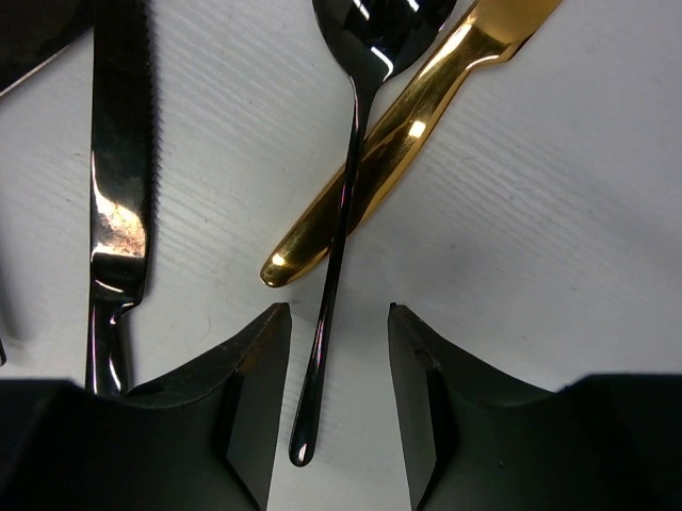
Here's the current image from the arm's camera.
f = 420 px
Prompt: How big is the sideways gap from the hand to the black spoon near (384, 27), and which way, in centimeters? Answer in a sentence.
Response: For the fingers to line up with the black spoon near (384, 27), the hand should shift 1.2 cm right.

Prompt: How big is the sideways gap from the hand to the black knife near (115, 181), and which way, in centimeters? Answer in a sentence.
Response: For the fingers to line up with the black knife near (115, 181), the hand should shift 7.2 cm left.

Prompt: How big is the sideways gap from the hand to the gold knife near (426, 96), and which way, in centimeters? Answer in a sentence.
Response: For the fingers to line up with the gold knife near (426, 96), the hand should shift 2.6 cm right.

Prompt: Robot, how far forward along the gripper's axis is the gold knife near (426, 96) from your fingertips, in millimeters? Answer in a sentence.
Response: Measured along the approach axis, the fingertips are short of the gold knife near (426, 96) by 34 mm.

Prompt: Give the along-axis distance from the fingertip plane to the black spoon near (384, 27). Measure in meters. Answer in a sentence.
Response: Along the gripper's pointing direction, the black spoon near (384, 27) lies ahead of the fingertips by 0.038 m.

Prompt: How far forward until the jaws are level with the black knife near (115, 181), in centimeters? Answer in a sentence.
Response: The forward offset of the black knife near (115, 181) from the gripper's fingertips along the gripper's axis is 2.3 cm.

